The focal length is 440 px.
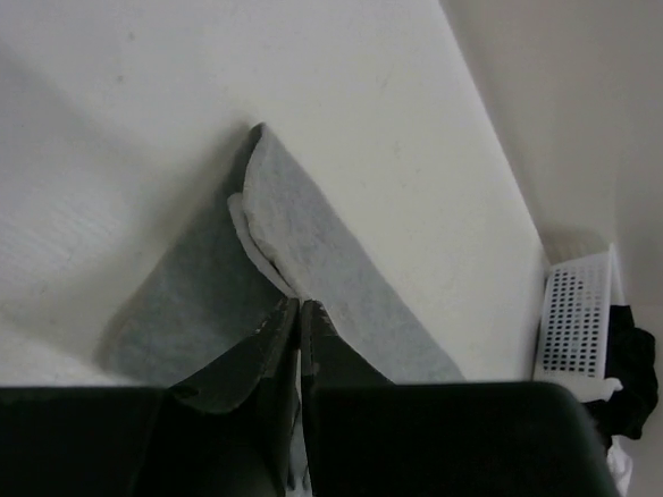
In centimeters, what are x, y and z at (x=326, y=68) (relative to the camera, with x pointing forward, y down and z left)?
(34.2, -13.8, 0.4)

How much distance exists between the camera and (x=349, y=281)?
13.72 inches

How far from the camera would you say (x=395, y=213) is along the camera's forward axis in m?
0.414

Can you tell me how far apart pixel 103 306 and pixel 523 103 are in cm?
60.4

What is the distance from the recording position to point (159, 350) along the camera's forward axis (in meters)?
0.224

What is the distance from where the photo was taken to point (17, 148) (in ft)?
0.588

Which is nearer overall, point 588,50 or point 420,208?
point 420,208

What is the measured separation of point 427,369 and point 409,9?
0.359 metres

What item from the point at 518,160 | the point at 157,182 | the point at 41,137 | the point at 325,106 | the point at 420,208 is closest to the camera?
the point at 41,137

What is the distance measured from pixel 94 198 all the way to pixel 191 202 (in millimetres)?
53

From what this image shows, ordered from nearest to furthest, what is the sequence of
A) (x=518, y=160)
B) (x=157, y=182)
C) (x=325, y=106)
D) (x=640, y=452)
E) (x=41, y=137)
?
(x=41, y=137) < (x=157, y=182) < (x=325, y=106) < (x=518, y=160) < (x=640, y=452)

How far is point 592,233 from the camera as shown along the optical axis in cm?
79.3

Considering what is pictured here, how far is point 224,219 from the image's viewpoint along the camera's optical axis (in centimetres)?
26.0

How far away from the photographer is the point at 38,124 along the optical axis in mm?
186

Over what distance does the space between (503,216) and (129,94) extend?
0.555 metres

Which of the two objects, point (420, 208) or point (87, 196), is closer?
point (87, 196)

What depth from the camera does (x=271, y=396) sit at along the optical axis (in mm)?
87

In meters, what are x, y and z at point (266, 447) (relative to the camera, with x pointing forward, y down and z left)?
(0.082, 0.038, 0.012)

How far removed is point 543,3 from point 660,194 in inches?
14.02

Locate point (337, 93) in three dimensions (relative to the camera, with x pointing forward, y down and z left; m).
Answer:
(0.351, -0.122, -0.005)

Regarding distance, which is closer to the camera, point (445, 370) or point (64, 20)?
point (64, 20)

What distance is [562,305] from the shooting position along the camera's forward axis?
0.770m

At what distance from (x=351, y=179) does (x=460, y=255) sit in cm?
22.4
